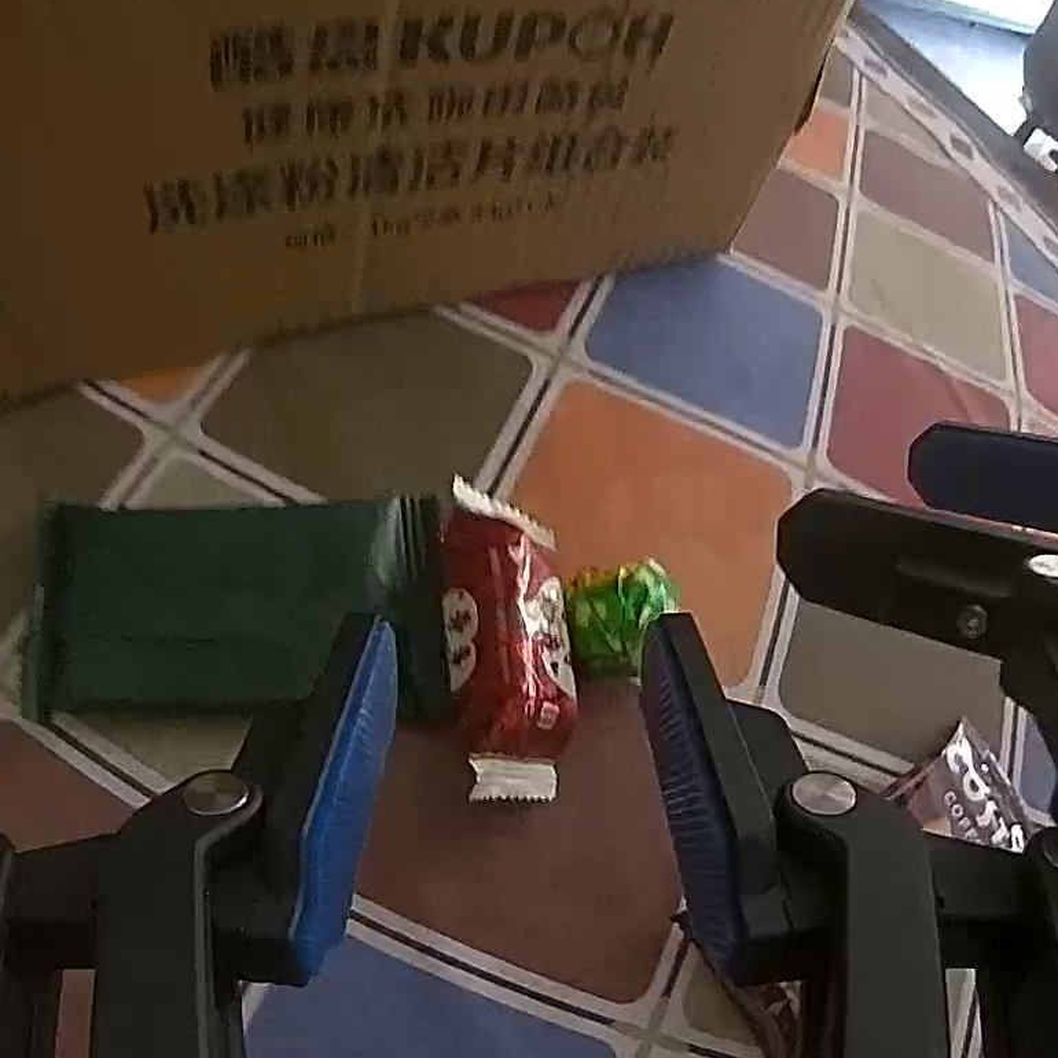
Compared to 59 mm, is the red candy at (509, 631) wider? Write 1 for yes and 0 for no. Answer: 0
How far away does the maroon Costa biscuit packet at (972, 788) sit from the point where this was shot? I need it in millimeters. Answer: 166 mm.
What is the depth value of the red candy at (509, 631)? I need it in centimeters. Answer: I'd estimate 15.6 cm.
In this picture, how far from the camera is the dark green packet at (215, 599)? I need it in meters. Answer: Close to 0.163 m.
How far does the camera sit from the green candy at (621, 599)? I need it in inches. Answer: Looks like 6.5 in.
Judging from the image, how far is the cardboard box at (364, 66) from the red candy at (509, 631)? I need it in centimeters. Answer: About 11.4 cm, straight-line.
